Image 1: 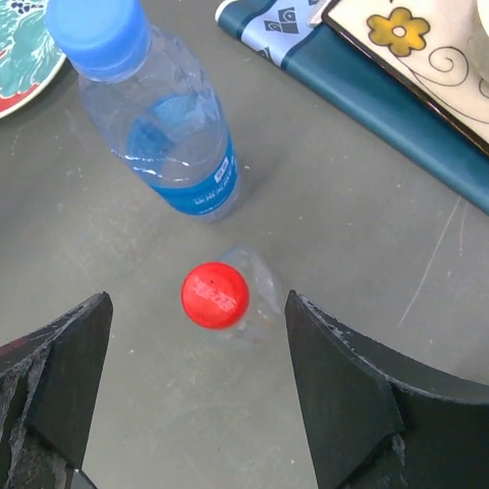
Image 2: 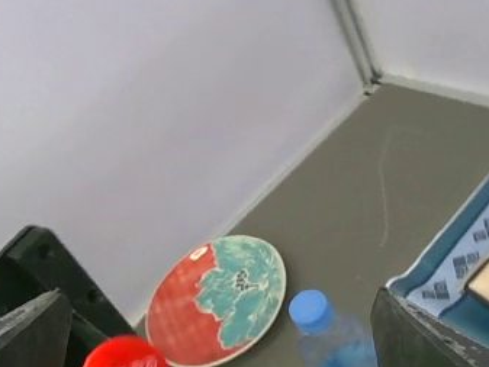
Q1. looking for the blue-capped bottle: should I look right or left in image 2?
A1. Right

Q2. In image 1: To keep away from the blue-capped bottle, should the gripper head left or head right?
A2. Right

